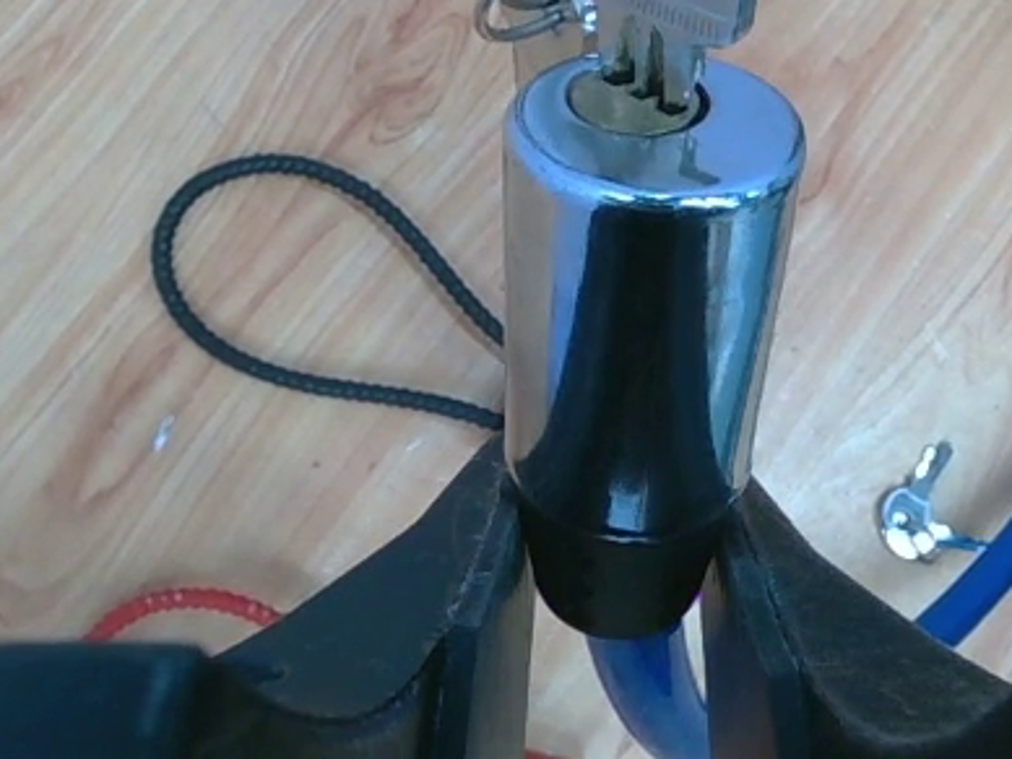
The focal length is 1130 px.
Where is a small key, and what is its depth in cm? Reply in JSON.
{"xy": [911, 528], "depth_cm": 33.3}
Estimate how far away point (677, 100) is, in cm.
9.0
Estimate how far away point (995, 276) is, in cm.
35.1
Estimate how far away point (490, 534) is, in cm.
10.8
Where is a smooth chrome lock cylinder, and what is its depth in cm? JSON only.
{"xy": [643, 211], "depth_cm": 8.5}
